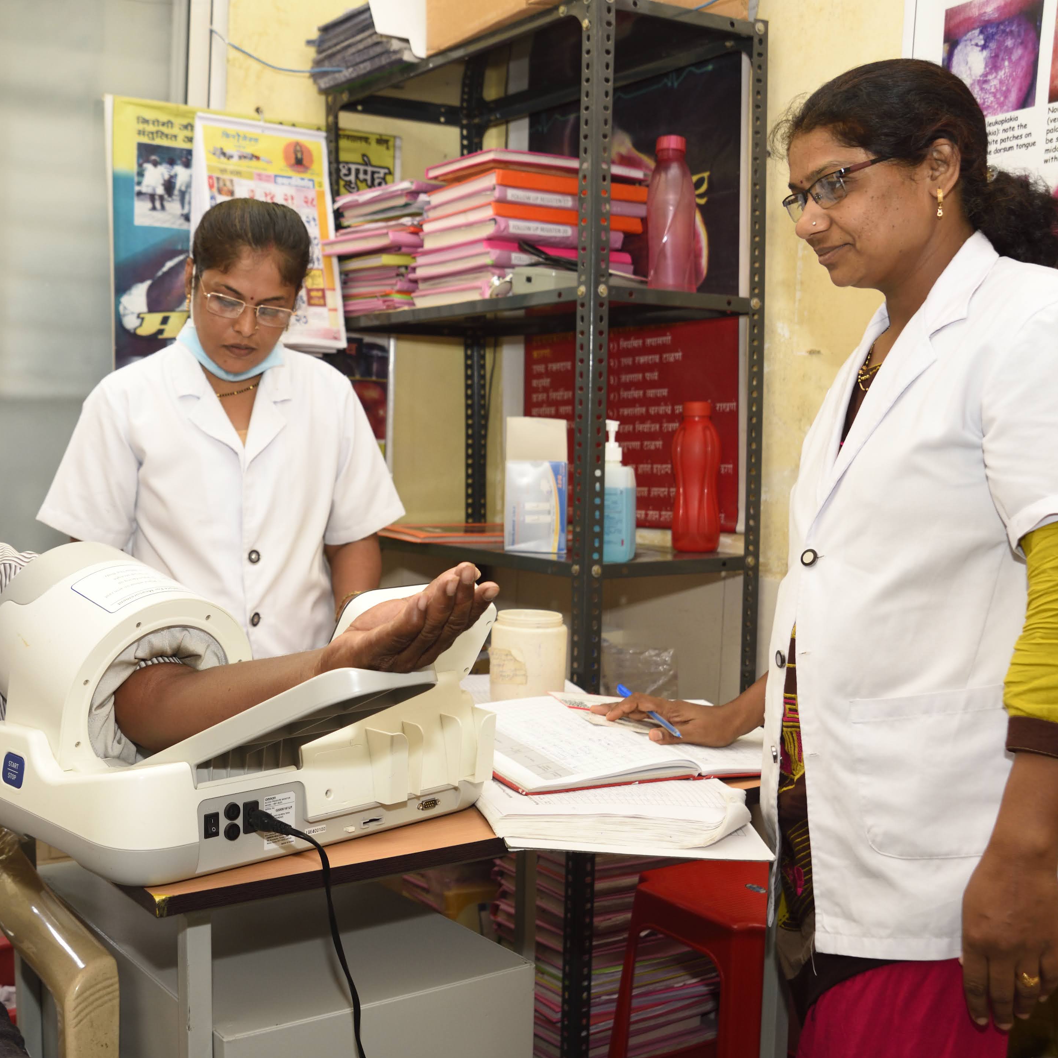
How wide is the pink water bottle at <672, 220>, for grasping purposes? Roughly 8 centimeters
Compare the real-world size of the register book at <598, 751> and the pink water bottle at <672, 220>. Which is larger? The register book
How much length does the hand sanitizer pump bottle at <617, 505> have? Roughly 21 centimeters
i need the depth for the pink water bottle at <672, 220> Roughly 233 centimeters
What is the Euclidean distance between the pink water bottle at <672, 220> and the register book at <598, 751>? Roughly 100 centimeters
